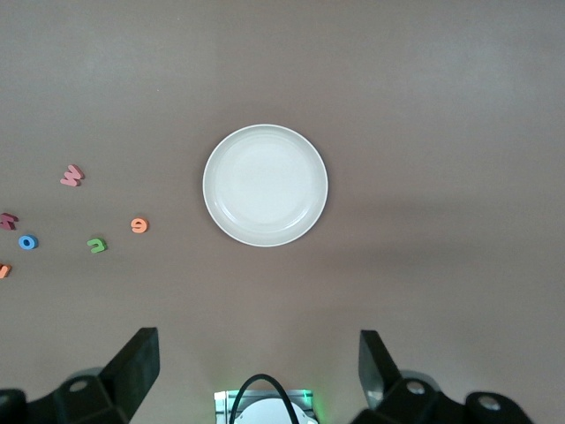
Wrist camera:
Query: Do you see an empty beige plate anywhere? Reply YES or NO.
Result: YES.
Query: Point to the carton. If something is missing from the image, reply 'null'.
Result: null
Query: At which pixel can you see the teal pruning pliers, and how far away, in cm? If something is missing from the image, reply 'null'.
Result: null
